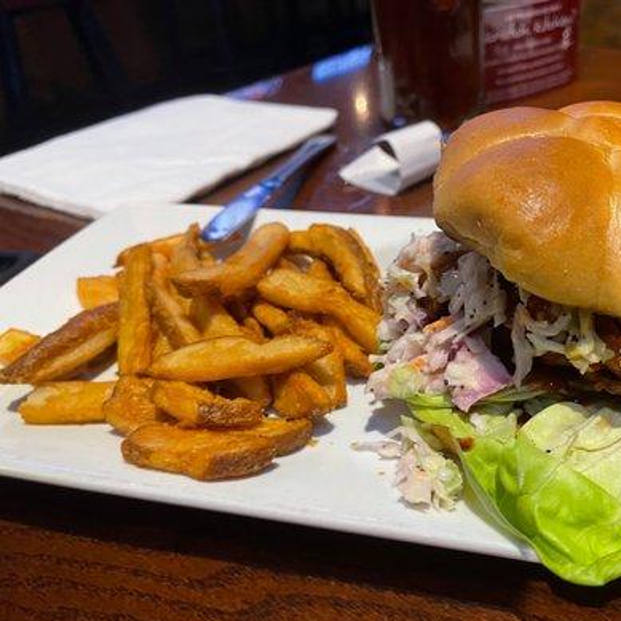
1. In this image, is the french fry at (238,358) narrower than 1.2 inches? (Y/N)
Y
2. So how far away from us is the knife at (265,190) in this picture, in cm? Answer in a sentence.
The knife at (265,190) is at a depth of 59.9 centimetres.
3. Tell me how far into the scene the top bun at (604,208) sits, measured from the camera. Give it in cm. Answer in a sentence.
The depth of the top bun at (604,208) is 37.8 centimetres.
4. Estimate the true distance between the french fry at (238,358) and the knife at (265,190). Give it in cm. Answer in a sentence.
The vector from the french fry at (238,358) to the knife at (265,190) has a length of 19.7 centimetres.
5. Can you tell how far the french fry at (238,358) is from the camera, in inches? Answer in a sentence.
The french fry at (238,358) sits 16.5 inches from the camera.
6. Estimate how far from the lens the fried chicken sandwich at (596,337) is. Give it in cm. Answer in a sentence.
From where the picture was taken, the fried chicken sandwich at (596,337) is about 38.9 centimetres away.
